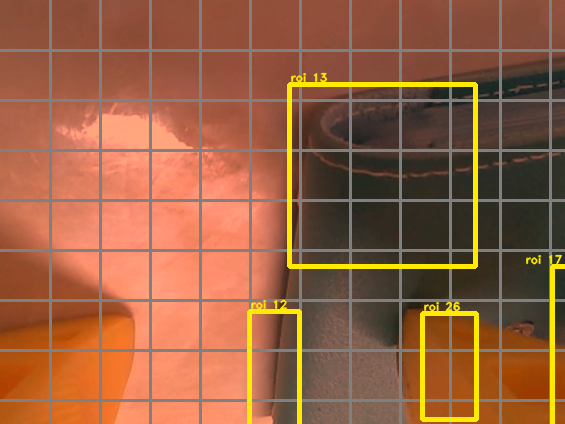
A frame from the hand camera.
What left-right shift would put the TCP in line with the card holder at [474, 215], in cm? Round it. right 3 cm
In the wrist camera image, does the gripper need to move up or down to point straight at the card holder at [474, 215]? up
